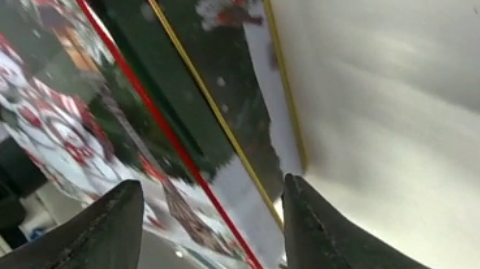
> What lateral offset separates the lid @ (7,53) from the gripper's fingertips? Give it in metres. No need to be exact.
I'd say 0.08 m left.
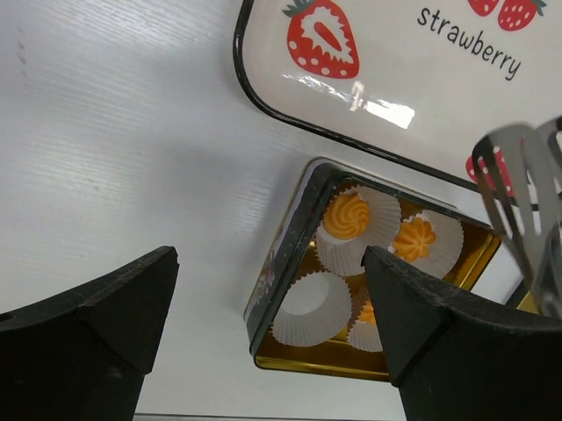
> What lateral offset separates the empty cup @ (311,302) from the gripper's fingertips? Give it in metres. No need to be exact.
I'd say 0.03 m right.
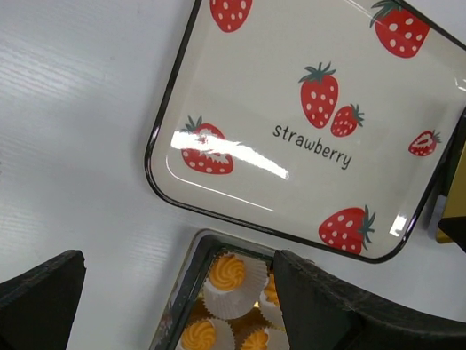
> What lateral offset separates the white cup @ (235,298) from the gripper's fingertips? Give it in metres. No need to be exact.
I'd say 0.06 m right.
